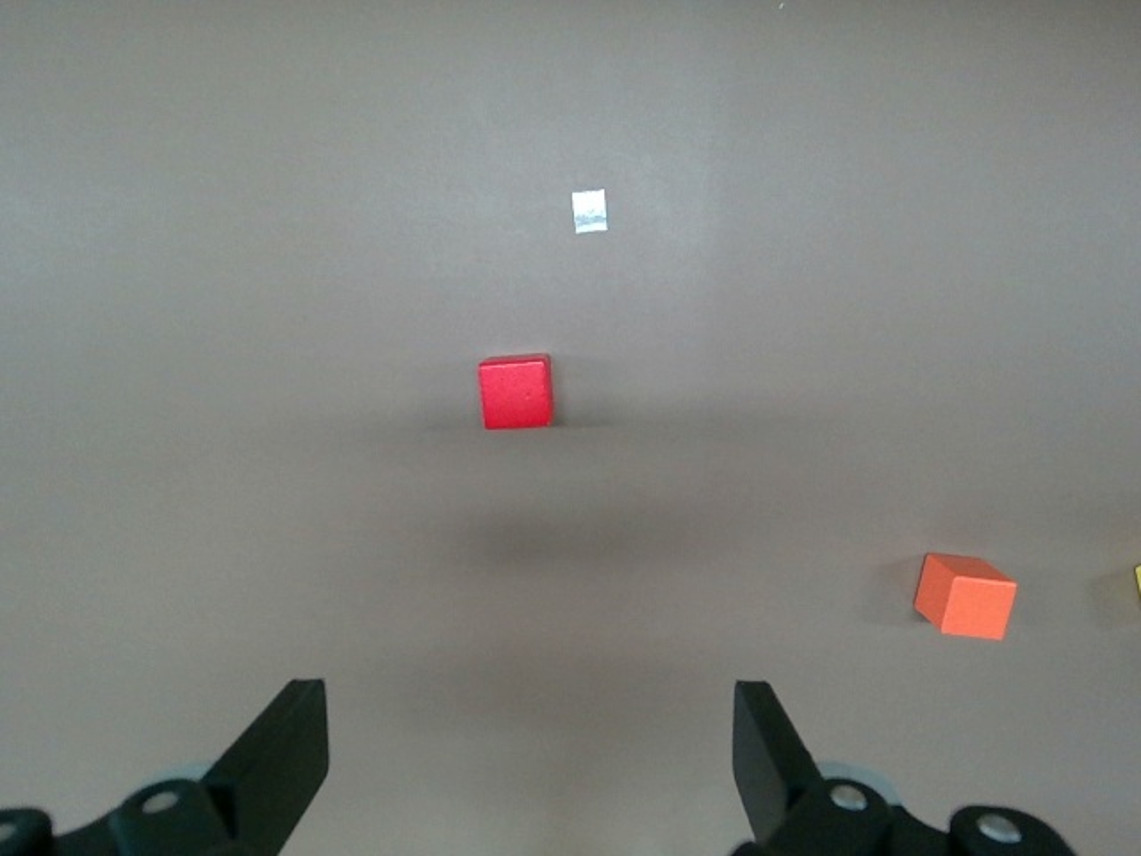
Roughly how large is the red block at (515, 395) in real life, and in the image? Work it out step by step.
Real size ~ 5.2 cm
Edges: (513, 355), (518, 426)
Size in pixels = sqrt((518 - 513)**2 + (426 - 355)**2) = 71 px
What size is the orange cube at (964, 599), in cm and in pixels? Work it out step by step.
Real size ~ 6.2 cm
Edges: (956, 634), (974, 559)
Size in pixels = sqrt((974 - 956)**2 + (634 - 559)**2) = 77 px
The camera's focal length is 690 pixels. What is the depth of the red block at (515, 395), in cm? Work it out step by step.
Distance = focal length * real size / size in pixels = 690 * 5.2 / 71 = 50.5 cm
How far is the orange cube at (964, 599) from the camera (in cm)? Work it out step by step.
Distance = focal length * real size / size in pixels = 690 * 6.2 / 77 = 55.6 cm
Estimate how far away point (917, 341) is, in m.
0.534
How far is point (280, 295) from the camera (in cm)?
53.3
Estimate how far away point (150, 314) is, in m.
0.538
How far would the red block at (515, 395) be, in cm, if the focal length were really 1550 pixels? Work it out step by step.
Distance = focal length * real size / size in pixels = 1550 * 5.2 / 71 = 113.5 cm
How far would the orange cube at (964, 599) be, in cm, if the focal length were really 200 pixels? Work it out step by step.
Distance = focal length * real size / size in pixels = 200 * 6.2 / 77 = 16.1 cm
